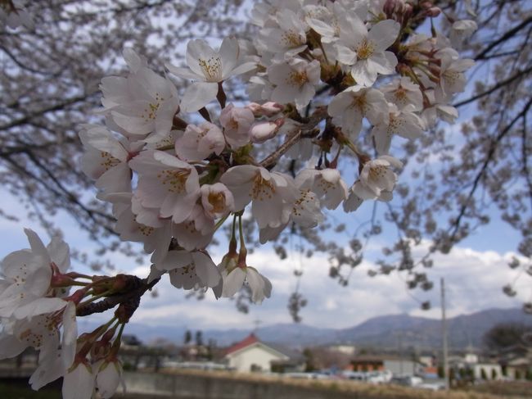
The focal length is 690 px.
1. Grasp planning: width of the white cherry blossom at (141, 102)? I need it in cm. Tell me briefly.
I'd say 3.1 cm.
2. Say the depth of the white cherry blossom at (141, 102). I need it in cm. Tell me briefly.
The camera is 27.4 cm from the white cherry blossom at (141, 102).
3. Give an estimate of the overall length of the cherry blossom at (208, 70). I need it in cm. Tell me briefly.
About 3.8 cm, I think.
